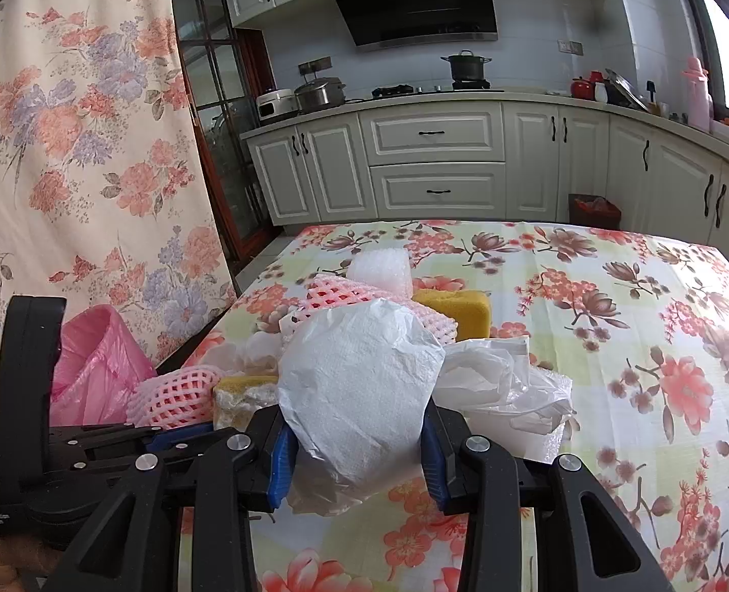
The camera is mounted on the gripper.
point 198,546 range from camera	39 mm
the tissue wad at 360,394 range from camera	85 mm
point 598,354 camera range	218 mm
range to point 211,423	190 mm
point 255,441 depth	78 mm
